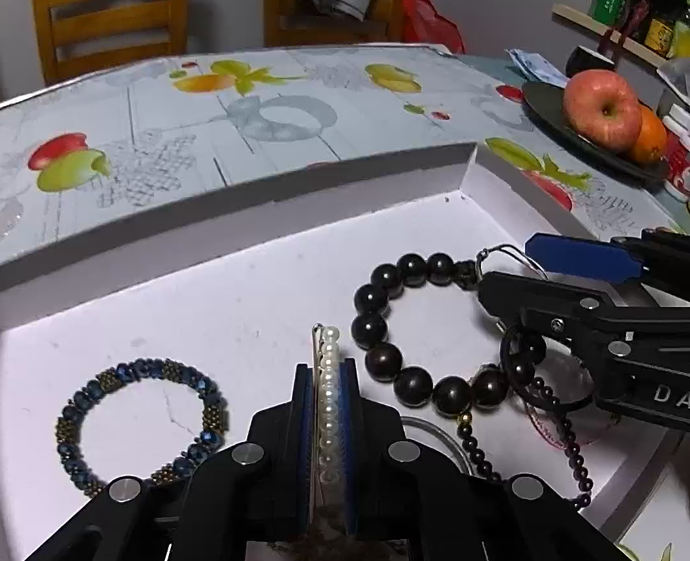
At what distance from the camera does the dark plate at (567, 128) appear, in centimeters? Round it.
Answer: 33 centimeters
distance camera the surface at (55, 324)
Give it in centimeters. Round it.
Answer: 14 centimeters
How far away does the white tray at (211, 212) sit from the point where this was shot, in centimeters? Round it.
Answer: 16 centimeters
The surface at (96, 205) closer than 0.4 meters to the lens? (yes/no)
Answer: yes
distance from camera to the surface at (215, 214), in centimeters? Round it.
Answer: 17 centimeters
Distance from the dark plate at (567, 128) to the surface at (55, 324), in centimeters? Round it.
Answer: 43 centimeters
